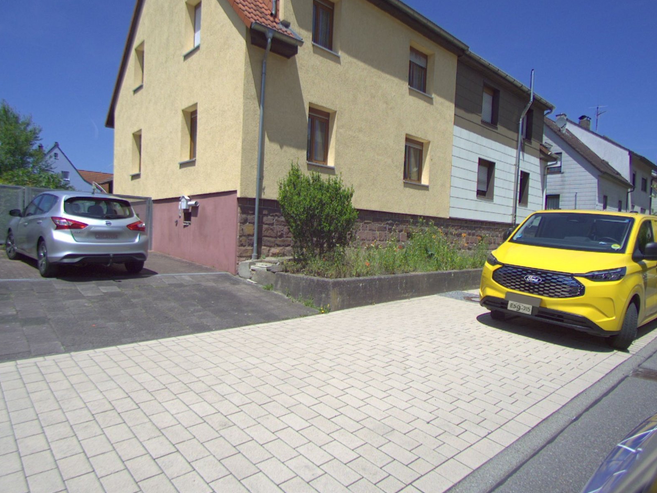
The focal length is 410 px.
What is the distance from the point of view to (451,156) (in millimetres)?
14652

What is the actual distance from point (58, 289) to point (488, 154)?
15404 millimetres

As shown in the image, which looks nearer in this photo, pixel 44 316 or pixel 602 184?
pixel 44 316

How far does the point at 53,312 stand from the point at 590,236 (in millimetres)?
8091

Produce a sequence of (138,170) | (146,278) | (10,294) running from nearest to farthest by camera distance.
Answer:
(10,294) → (146,278) → (138,170)

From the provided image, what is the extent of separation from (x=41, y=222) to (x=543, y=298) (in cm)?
867

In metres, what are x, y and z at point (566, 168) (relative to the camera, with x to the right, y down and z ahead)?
(16.10, -5.08, 28.91)

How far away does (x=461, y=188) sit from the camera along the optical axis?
601 inches

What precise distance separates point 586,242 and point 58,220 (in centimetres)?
842

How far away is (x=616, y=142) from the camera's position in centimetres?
3391

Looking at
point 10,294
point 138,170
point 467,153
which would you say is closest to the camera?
point 10,294

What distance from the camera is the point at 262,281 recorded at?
339 inches

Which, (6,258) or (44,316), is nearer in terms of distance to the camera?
(44,316)

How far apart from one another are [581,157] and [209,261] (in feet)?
90.7

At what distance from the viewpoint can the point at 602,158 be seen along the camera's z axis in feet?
104

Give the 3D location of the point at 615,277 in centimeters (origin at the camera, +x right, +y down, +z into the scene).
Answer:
(373, 39, 563)

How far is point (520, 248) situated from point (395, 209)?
6.17 metres

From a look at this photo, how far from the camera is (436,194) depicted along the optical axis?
14.1 m

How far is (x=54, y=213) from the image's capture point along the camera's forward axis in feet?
22.6

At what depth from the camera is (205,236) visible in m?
9.97

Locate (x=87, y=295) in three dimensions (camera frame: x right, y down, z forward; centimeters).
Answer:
(-379, 75, 622)

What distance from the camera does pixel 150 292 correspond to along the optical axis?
6.82 m

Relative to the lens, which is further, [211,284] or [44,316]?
[211,284]
